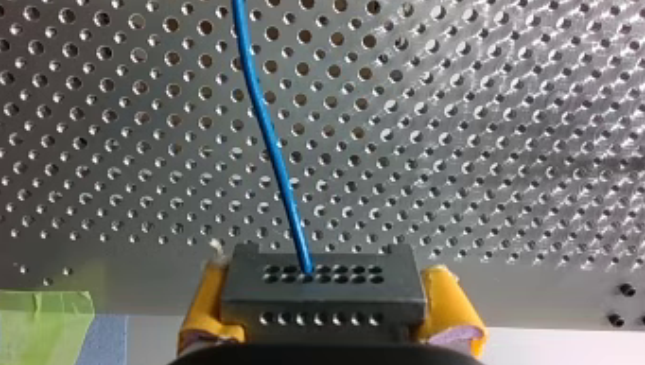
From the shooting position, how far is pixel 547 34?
0.364m

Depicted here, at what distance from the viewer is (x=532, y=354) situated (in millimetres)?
839

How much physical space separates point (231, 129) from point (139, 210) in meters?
0.090

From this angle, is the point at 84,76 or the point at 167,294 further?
the point at 167,294

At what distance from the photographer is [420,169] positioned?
1.301 feet

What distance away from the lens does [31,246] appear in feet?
1.324

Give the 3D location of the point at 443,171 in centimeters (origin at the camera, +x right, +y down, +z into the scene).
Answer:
(8.5, -0.8, 39.8)

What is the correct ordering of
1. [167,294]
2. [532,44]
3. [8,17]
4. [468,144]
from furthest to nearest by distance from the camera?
[167,294] → [468,144] → [532,44] → [8,17]

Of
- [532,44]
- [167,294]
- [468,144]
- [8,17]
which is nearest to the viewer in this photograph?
[8,17]

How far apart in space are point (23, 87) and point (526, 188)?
1.118 feet

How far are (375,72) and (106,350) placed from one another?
401 mm

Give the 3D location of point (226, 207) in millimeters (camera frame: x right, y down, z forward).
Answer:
(-68, 17, 399)

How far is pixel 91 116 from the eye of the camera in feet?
1.201

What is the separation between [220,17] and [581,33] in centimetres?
22.5

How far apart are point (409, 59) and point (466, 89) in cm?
4.4

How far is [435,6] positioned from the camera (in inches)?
13.89

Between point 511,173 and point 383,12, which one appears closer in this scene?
point 383,12

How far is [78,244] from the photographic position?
405mm

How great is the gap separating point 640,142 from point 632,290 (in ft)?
0.421

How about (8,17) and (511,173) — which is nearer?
(8,17)

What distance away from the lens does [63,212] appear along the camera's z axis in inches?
15.50

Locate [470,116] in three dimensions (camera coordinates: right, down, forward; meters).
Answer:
(0.099, -0.044, 0.382)

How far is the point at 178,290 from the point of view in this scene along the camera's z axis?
1.400 feet
